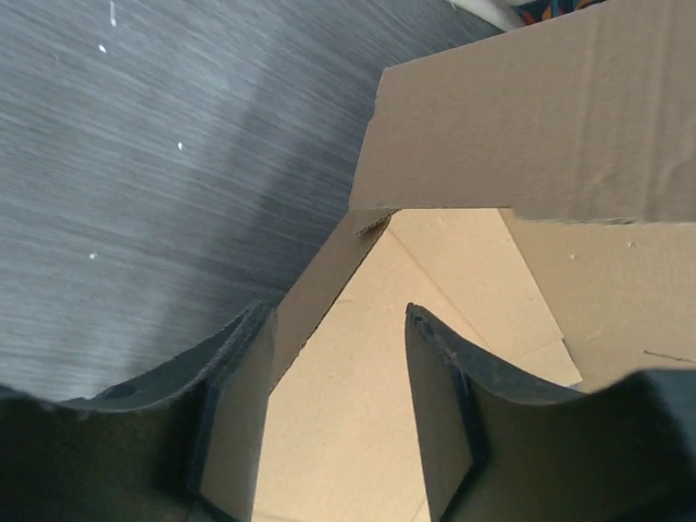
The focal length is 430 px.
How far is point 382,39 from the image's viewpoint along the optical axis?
0.938 ft

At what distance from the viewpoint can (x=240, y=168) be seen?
24.9cm

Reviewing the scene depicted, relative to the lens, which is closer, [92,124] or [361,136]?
[92,124]

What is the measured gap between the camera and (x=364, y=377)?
0.284 m

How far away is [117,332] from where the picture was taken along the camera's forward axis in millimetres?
226

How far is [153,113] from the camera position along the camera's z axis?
22.0 cm

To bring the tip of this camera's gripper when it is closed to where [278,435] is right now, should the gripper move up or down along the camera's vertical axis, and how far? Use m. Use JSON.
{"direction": "down", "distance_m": 0.085}

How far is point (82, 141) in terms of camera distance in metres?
0.206

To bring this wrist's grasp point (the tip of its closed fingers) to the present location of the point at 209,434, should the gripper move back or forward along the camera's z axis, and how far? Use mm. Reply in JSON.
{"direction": "back", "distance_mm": 73}

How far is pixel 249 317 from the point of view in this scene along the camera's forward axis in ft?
0.419

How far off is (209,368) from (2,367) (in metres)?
0.179

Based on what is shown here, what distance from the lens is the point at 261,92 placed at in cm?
24.9

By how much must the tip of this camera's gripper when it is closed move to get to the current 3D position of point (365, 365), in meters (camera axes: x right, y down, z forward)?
(0.014, 0.050, 0.133)

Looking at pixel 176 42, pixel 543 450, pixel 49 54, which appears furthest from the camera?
pixel 176 42

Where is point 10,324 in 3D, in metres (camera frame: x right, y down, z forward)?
(-0.161, 0.029, 0.201)

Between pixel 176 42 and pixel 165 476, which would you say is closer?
pixel 165 476

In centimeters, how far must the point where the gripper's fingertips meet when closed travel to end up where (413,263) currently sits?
13.6

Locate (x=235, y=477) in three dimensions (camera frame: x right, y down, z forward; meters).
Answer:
(-0.025, 0.048, 0.094)

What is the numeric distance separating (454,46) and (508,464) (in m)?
0.329

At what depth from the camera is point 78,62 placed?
0.201 m

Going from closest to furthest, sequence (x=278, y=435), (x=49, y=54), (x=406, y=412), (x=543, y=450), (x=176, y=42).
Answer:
(x=543, y=450), (x=49, y=54), (x=176, y=42), (x=278, y=435), (x=406, y=412)

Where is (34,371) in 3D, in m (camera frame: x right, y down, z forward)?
(-0.155, 0.053, 0.208)

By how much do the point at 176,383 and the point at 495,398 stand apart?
56 millimetres

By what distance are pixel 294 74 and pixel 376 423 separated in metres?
0.237

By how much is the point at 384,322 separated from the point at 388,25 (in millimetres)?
200

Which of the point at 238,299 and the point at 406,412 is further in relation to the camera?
the point at 406,412

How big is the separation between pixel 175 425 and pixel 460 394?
0.161 ft
